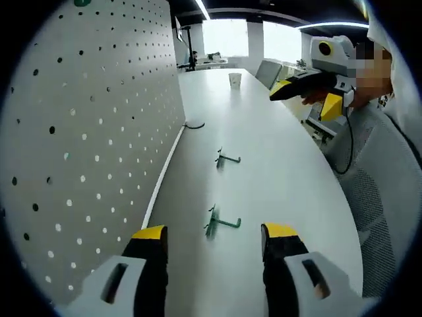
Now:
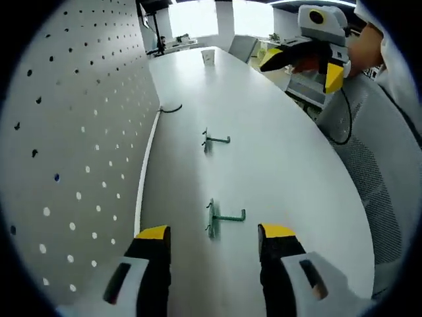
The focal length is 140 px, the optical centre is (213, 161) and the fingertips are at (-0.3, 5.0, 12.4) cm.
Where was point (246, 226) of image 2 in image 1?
[241, 232]
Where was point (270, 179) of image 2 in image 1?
[269, 197]
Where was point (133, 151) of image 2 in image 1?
[152, 165]
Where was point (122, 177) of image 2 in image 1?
[138, 188]
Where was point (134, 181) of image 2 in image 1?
[148, 192]
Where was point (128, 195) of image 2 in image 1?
[140, 202]
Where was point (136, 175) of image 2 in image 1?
[151, 186]
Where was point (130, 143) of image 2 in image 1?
[150, 158]
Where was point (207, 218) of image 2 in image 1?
[206, 219]
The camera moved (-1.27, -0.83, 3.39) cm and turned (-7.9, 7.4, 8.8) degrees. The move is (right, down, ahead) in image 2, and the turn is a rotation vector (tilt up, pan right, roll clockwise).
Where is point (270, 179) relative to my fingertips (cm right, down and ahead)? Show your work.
In image 1: (269, 197)
Lens distortion: too large to triangulate
Depth ≈ 18.1 cm
Right of the camera ≈ 7.9 cm
Down from the camera ≈ 2.6 cm
Offset = (right, down, depth) − fingertips = (7.9, 2.6, 18.1) − (-0.3, 5.0, 12.4) = (8.2, -2.4, 5.7) cm
Would the fingertips close on that exact spot? no
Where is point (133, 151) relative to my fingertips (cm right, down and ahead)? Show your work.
In image 1: (152, 165)
Lens distortion: too large to triangulate
Depth ≈ 17.8 cm
Right of the camera ≈ -11.4 cm
Down from the camera ≈ -1.4 cm
Offset = (right, down, depth) − fingertips = (-11.4, -1.4, 17.8) − (-0.3, 5.0, 12.4) = (-11.1, -6.4, 5.4) cm
Would the fingertips close on that exact spot? no
